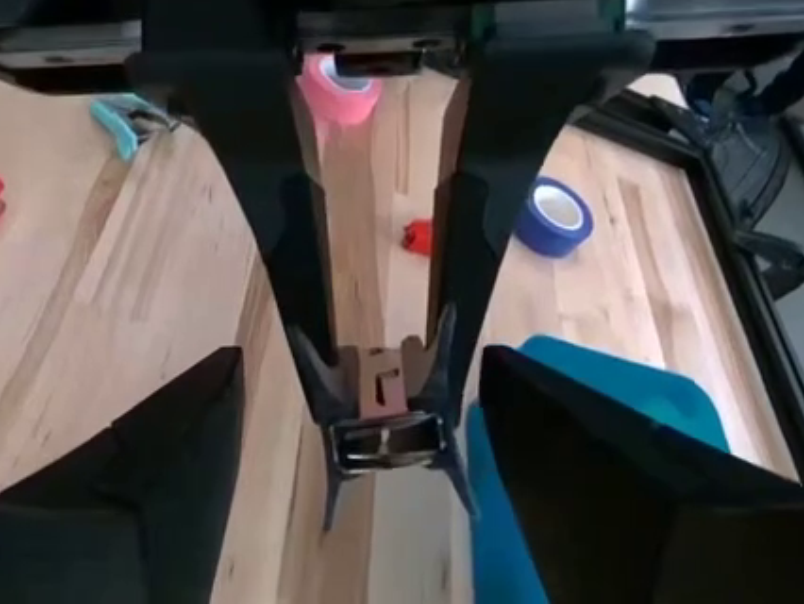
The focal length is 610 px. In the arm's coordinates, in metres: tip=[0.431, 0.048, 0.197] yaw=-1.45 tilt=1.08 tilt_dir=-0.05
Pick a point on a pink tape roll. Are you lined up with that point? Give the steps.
Pink tape roll: at (342, 97)
Where the gripper would land, going straight down: (352, 397)
Gap right in the image ~ 0.063 m
Gap up in the image ~ 0.336 m
Image right, in the arm's axes = (cos(yaw), sin(yaw)) = (cos(-1.45), sin(-1.45)) = (0.121, -0.993)
Image up, in the arm's axes = (-sin(yaw), cos(yaw)) = (0.993, 0.121)
Move = gap right * image right + gap up * image up = 0.063 * (0.121, -0.993) + 0.336 * (0.993, 0.121) = (0.341, -0.022) m
Goal = tip + move = (0.431, 0.048) + (0.341, -0.022) = (0.772, 0.026) m
Distance to move = sqrt(0.341**2 + (-0.022)**2) = 0.342 m
Lined up (within 0.02 m)? 0.342 >= 0.02, so no
